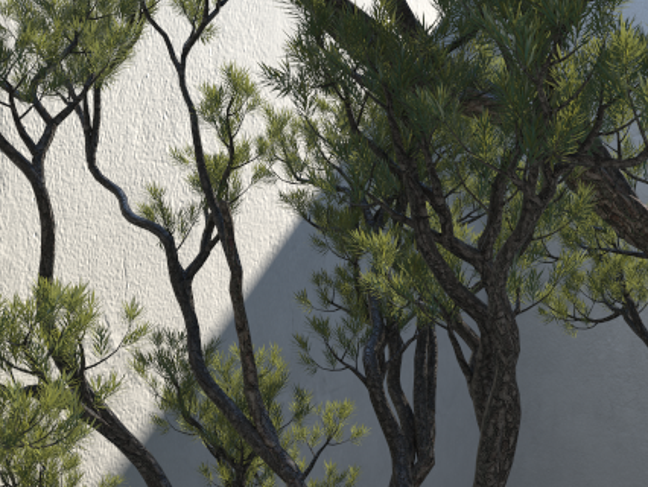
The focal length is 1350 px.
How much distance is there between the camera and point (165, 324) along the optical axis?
341 cm

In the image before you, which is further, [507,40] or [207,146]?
[207,146]

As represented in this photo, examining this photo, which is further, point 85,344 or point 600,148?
point 85,344

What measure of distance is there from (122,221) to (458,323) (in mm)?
1636

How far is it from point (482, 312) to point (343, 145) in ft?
0.91

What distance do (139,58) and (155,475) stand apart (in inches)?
64.3

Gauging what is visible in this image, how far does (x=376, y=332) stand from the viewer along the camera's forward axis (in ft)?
8.25

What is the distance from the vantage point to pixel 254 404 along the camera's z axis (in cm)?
230

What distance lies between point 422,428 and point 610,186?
0.74m

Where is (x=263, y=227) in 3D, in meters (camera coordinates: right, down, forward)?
(-0.16, -0.04, 3.83)

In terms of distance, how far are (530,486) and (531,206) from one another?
389 centimetres

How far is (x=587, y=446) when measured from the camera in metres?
5.00

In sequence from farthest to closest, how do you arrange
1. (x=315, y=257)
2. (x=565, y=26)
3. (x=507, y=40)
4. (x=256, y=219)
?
1. (x=315, y=257)
2. (x=256, y=219)
3. (x=565, y=26)
4. (x=507, y=40)

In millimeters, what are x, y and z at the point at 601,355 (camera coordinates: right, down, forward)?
(1048, 422, 5007)

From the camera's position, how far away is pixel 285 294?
12.9 feet

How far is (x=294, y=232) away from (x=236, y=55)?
550mm

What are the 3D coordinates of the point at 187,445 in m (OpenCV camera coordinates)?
(-0.34, 0.52, 3.48)

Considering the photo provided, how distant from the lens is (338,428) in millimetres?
2912

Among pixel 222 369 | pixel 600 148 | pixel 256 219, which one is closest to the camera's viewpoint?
pixel 600 148

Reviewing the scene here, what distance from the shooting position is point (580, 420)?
16.5ft

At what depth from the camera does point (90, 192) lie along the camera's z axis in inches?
125

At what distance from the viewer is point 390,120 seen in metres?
1.54

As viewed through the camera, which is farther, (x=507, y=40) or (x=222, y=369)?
(x=222, y=369)
